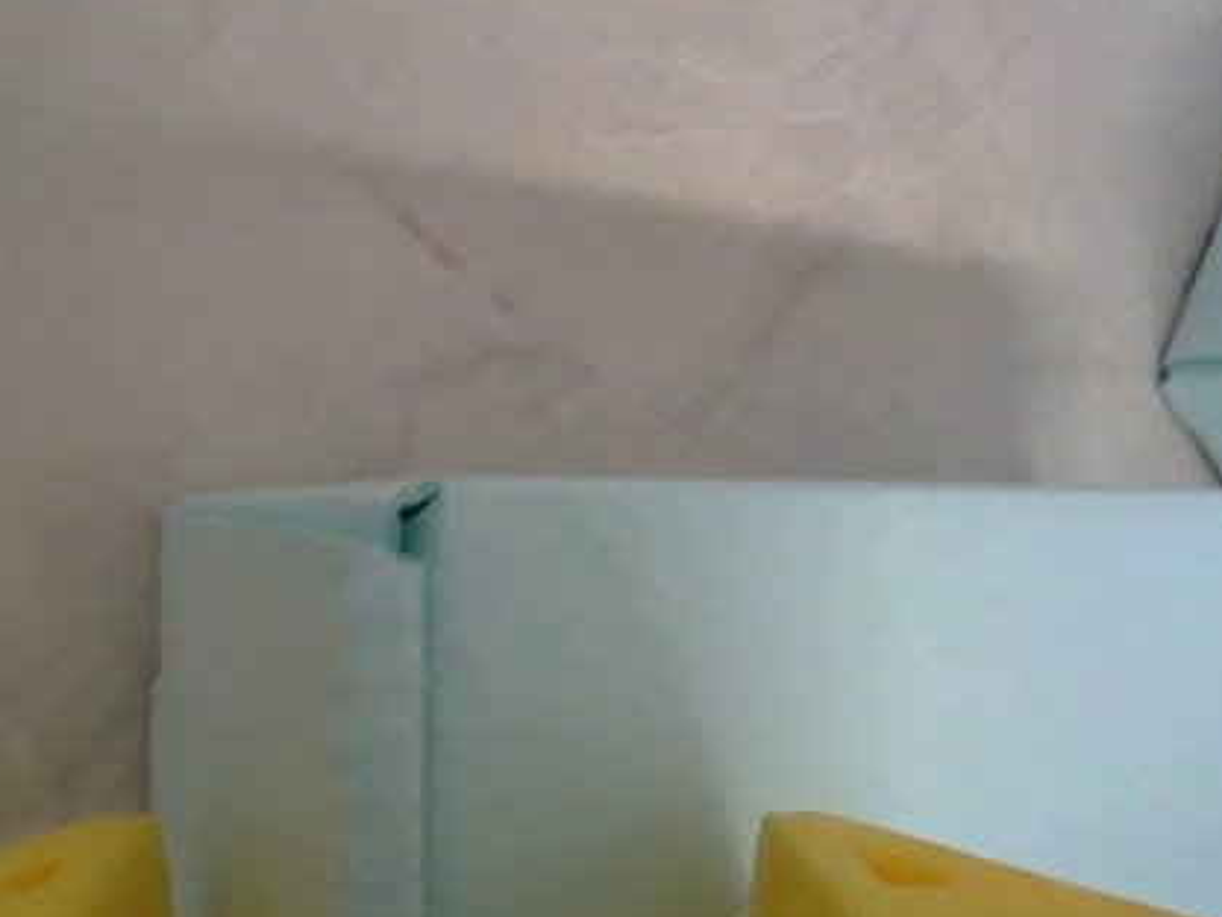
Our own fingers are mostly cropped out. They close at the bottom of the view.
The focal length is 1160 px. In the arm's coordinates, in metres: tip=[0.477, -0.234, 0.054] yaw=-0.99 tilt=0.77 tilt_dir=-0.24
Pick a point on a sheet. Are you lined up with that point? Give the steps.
Sheet: pixel (762, 730)
Where the gripper would land, going straight down: (460, 875)
Gap right in the picture ~ 0.024 m
Gap up in the picture ~ 0.011 m
Picture right, in the arm's axes = (cos(yaw), sin(yaw)) = (cos(-0.99), sin(-0.99)) = (0.549, -0.836)
Picture up, in the arm's axes = (-sin(yaw), cos(yaw)) = (0.836, 0.549)
Move = gap right * picture right + gap up * picture up = 0.024 * (0.549, -0.836) + 0.011 * (0.836, 0.549) = (0.022, -0.014) m
Target = tip + move = (0.477, -0.234) + (0.022, -0.014) = (0.499, -0.248) m
Distance to move = sqrt(0.022**2 + (-0.014)**2) = 0.026 m
Lined up (within 0.02 m)? 0.026 >= 0.02, so no
